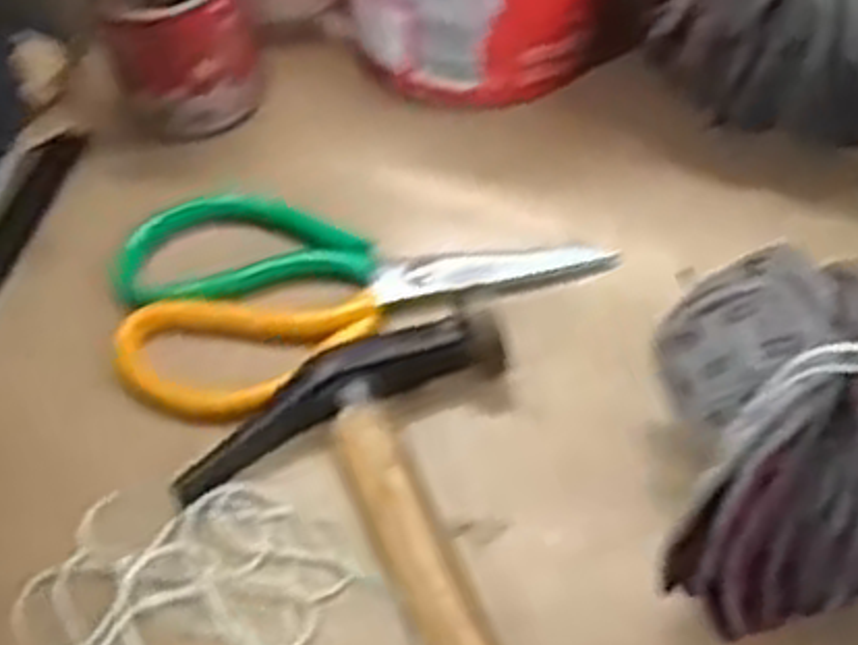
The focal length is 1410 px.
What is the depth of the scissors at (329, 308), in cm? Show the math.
Edge pixels: (179, 420), (607, 248)
Real span parallel to the image plane ~ 18.6 cm
Span in the image = sqrt((607 - 179)**2 + (420 - 248)**2) = 461 px
Depth = focal length * real span / span in the image = 1410 * 18.6 / 461 = 56.9 cm
